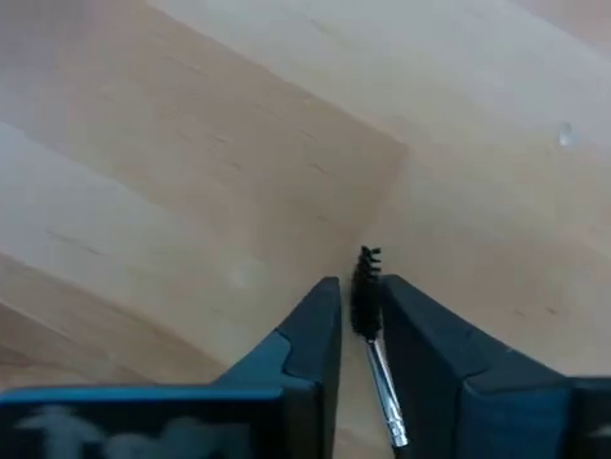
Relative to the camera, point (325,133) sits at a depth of 10 cm.
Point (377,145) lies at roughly 10 cm from the camera.
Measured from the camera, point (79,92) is 10 cm away.
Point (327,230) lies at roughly 10 cm from the camera.
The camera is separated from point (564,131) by 9 cm.
